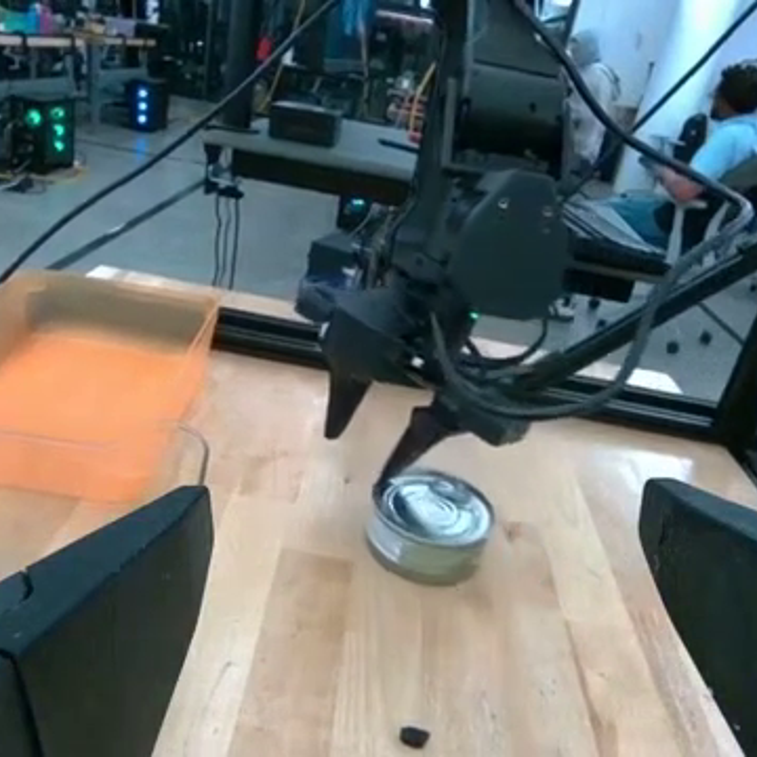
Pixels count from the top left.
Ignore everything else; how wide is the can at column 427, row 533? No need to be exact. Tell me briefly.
8 centimeters or so.
